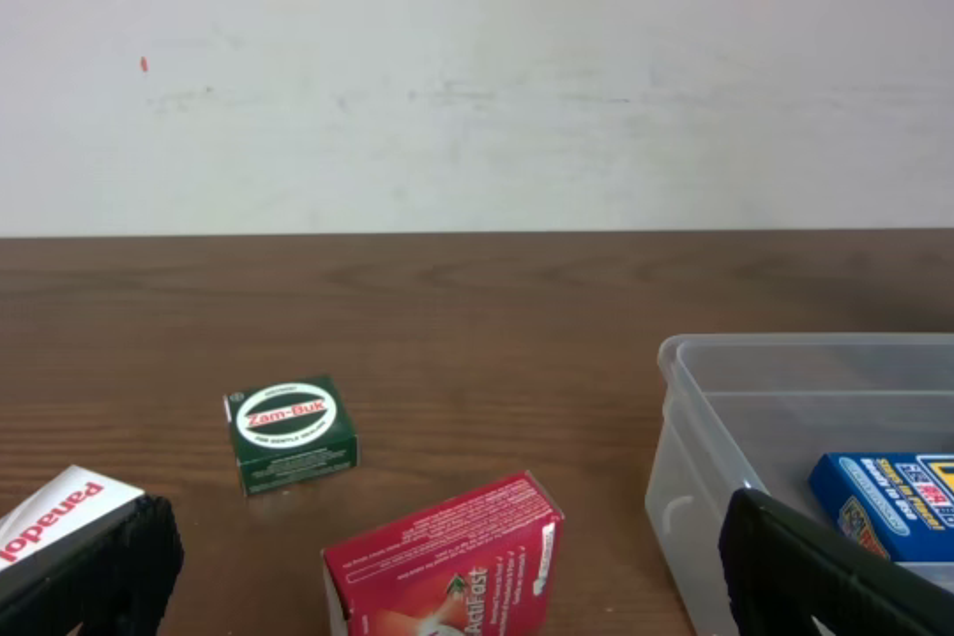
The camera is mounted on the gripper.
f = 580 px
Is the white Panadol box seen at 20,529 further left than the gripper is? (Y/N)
Y.
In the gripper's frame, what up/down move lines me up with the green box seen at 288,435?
The up/down offset of the green box seen at 288,435 from the tool axis, in the gripper's frame, is 12.3 centimeters down.
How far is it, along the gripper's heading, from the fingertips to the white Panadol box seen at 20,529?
Looking down the gripper's axis, the fingertips are behind the white Panadol box seen at 20,529 by 11.7 centimeters.
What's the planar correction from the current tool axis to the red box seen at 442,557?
To center the red box seen at 442,557 on the tool axis, the gripper moves 0.2 centimeters right and 9.0 centimeters down.
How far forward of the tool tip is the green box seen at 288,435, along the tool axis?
Ignoring sideways offset, the green box seen at 288,435 is ahead of the fingertips along the gripper's pointing direction by 18.2 centimeters.
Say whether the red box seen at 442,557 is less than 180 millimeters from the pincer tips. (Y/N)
Y.
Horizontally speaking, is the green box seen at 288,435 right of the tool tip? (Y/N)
N.
